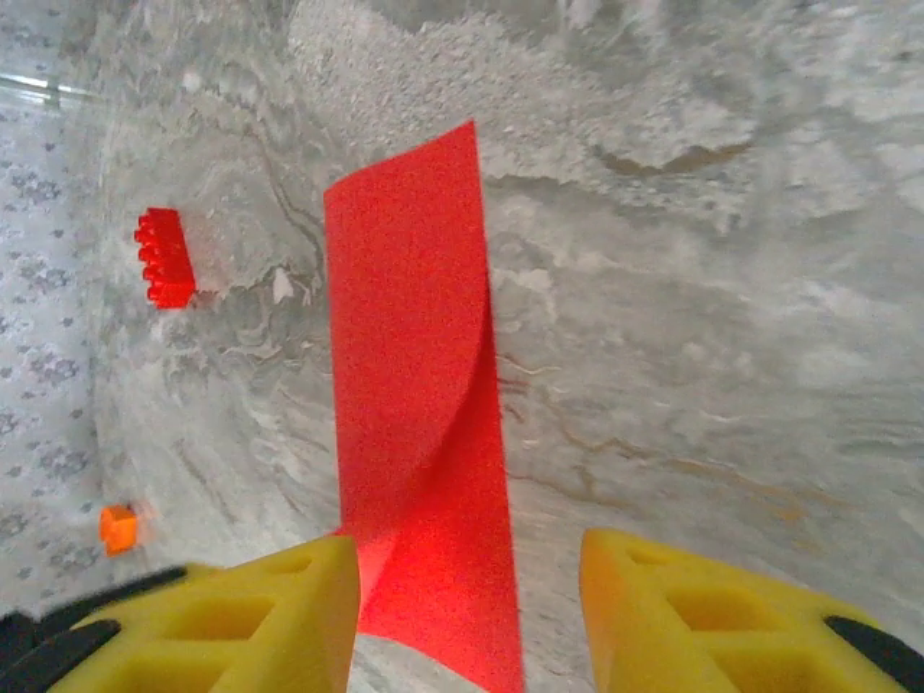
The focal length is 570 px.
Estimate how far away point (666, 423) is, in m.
0.139
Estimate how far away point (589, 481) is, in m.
0.157
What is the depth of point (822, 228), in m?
0.112
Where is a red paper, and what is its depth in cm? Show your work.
Location: (425, 511)
Opposite edges: (393, 159), (436, 659)
Size in pixels = √((436 − 393)² + (659 − 159)²) = 502 px
True size ≈ 19.0 cm
Depth = focal length × true size ÷ size in pixels = 570 × 19.0 ÷ 502 = 21.6 cm
